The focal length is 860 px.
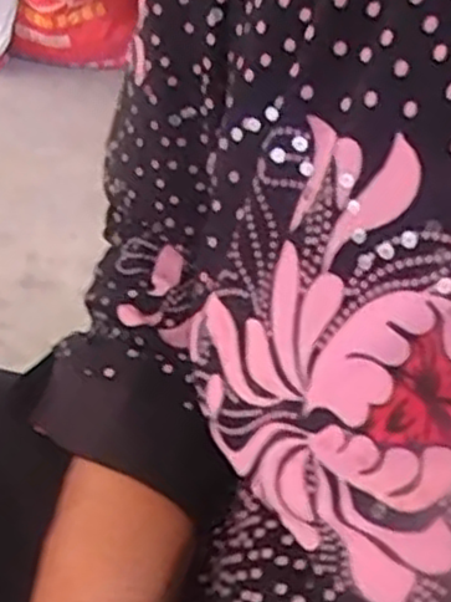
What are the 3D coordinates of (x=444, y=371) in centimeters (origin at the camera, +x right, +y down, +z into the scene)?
(4.8, 1.5, 18.9)

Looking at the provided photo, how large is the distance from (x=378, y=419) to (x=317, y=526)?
0.132 ft

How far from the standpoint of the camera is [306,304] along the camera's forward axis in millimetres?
214

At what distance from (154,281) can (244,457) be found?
10.8cm

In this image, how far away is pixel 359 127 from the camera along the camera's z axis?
0.654 feet

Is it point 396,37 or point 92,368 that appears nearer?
point 396,37

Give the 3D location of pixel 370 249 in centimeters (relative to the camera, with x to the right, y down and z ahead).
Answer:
(3.3, -1.2, 19.7)

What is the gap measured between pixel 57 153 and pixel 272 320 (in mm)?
1132

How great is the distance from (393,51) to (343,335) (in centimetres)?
6.5

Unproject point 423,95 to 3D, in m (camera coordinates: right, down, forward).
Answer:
(0.043, -0.045, 0.186)

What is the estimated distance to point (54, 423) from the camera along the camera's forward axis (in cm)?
34.0

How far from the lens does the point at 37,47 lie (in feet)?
5.022

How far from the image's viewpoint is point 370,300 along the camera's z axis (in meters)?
0.198

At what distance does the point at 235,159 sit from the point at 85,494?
0.125 meters

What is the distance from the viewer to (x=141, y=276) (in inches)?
13.13

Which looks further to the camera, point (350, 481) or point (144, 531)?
point (144, 531)

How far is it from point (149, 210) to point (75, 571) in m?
0.129

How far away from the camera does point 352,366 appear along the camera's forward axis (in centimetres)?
20.2

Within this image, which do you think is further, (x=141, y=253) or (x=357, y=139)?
(x=141, y=253)

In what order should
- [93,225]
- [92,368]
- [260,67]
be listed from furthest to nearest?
[93,225]
[92,368]
[260,67]

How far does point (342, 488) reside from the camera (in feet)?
0.700

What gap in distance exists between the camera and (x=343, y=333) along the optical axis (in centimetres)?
20.5

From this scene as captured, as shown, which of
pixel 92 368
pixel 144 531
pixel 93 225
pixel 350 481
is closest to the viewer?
pixel 350 481
